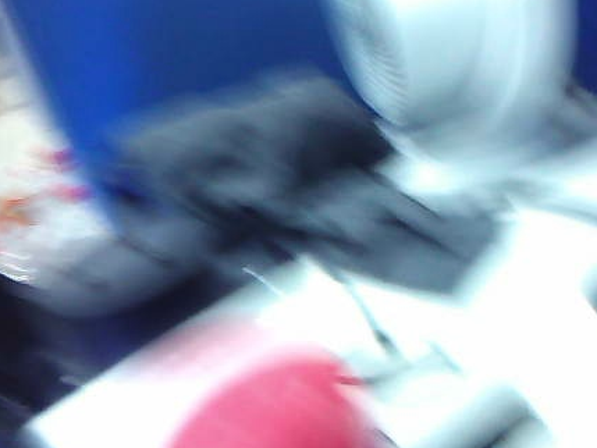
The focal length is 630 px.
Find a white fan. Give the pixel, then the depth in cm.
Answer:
[451,32], 51.7 cm

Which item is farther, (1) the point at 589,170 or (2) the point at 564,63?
(2) the point at 564,63

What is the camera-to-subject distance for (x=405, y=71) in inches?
21.14

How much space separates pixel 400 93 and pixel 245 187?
16.6cm

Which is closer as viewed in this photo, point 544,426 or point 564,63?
point 544,426

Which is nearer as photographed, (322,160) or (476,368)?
(476,368)

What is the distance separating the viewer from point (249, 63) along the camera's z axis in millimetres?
679

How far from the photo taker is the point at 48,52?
0.63 metres

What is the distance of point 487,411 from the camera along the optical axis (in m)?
0.35

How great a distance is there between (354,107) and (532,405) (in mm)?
340

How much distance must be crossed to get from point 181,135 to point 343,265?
0.529 feet

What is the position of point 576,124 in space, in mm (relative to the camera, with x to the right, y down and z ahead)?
(306, -110, 676)

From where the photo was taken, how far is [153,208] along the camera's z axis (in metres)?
0.51

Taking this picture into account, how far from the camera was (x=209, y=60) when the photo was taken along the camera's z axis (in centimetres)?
66.8

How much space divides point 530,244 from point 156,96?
40.8 cm

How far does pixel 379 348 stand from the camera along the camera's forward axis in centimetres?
41.7

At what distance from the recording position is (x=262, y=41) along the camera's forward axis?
67.3 cm

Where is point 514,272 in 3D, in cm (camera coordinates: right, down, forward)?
(15.3, 3.4, 43.7)
